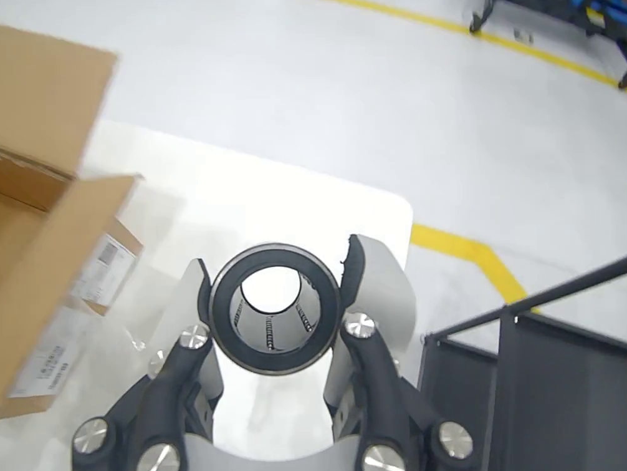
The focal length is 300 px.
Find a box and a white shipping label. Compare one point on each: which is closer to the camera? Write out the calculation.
Box: at (11, 247), depth ~ 40.2 cm
White shipping label: at (47, 367), depth ~ 31.4 cm
Comparison: 31.4 < 40.2
Answer: white shipping label
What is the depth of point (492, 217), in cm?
115.3
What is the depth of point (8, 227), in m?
0.412
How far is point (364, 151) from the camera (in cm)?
124.5
